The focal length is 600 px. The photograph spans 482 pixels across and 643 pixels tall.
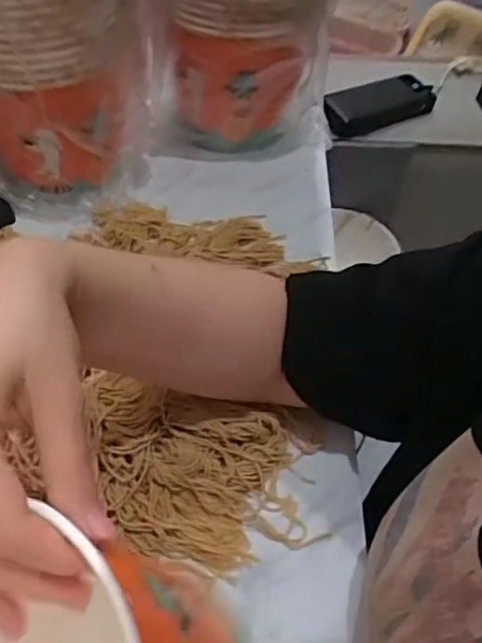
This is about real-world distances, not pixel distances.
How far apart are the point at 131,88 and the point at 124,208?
0.108m

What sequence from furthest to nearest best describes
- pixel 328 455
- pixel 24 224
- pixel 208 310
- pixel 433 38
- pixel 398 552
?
1. pixel 433 38
2. pixel 24 224
3. pixel 328 455
4. pixel 208 310
5. pixel 398 552

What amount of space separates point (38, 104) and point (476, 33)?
1025 mm

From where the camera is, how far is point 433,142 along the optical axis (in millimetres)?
873

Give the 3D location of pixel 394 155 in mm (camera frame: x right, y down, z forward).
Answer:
(207, -223, 857)

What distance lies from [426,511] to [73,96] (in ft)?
1.385

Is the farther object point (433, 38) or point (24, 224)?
point (433, 38)

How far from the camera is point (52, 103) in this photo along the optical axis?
1.678 feet

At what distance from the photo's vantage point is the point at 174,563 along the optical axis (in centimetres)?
38.2

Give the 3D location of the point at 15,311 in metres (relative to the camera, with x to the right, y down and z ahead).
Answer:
(-0.090, -0.004, 0.232)

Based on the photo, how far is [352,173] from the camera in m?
0.862

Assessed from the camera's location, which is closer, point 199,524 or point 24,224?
point 199,524

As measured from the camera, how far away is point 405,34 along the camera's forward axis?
4.123 feet

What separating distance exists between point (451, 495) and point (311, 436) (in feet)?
0.496

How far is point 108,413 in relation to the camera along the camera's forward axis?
408 mm

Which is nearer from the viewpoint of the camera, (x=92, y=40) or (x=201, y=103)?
(x=92, y=40)

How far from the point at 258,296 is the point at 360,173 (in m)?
0.536

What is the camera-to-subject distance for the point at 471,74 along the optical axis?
970mm

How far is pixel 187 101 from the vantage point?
62.2 centimetres

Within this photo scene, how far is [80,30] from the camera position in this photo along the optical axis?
0.478 m

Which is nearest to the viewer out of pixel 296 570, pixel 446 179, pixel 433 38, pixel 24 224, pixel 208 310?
pixel 208 310

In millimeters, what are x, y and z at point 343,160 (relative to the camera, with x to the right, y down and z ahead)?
(137, -217, 848)

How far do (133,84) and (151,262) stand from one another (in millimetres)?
268
